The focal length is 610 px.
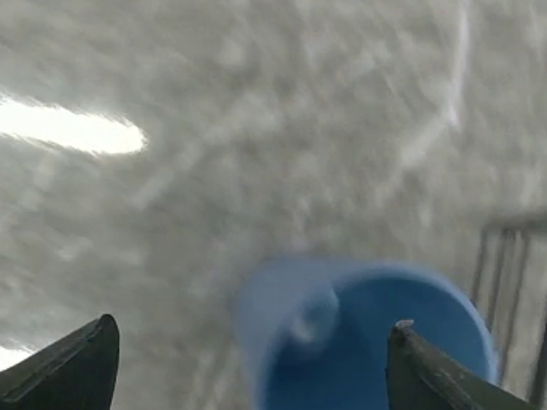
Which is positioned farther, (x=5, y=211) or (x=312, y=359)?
(x=312, y=359)

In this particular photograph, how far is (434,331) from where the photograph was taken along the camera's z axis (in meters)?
0.222

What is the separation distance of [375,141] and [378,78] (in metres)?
0.033

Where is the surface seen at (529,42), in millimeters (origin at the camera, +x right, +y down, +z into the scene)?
(143, -90, 347)

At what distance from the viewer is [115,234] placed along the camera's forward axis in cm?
30.0

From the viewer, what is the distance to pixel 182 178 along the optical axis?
0.306 meters

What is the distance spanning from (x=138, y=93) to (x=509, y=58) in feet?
0.666

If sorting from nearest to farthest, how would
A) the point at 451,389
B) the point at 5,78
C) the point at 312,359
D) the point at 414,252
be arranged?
the point at 451,389 → the point at 5,78 → the point at 312,359 → the point at 414,252

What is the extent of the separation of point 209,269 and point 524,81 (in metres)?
0.205

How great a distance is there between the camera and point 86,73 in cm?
29.4

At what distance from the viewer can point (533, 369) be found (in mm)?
360

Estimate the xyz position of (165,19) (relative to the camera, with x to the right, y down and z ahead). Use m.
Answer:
(-0.052, -0.089, 0.301)

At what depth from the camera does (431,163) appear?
1.105 feet

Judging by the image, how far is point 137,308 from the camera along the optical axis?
0.304 metres

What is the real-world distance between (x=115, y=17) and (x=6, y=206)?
0.338ft

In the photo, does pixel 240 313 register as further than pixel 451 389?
Yes

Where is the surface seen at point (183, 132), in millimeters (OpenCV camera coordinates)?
(-44, -35, 305)

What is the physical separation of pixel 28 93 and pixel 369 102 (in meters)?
0.169

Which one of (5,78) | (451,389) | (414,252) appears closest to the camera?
(451,389)

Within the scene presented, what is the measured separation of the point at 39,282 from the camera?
29.2 cm

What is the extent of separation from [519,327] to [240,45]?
22.8 centimetres

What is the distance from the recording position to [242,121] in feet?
1.023
